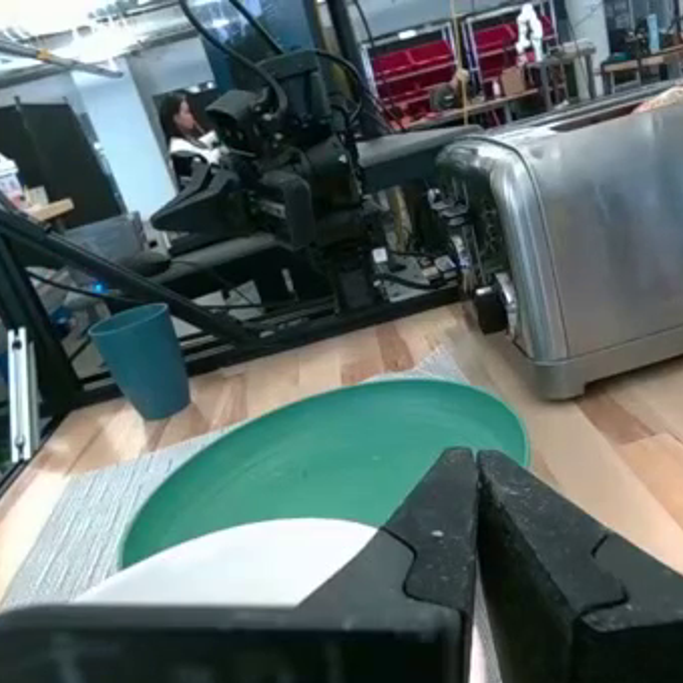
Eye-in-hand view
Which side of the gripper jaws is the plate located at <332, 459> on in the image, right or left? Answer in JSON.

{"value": "left"}

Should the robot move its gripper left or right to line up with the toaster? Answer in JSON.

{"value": "right"}

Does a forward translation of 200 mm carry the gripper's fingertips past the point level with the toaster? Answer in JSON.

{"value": false}

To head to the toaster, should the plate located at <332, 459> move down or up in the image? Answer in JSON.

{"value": "up"}

